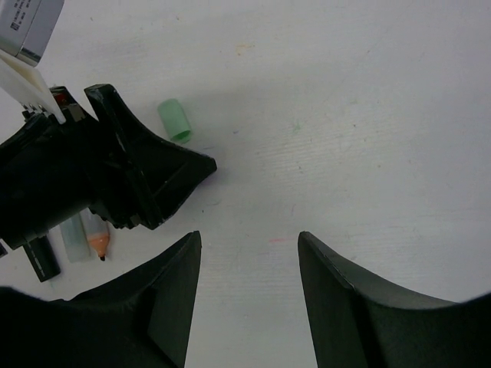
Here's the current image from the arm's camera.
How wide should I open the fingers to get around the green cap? Just about 0.023 metres.
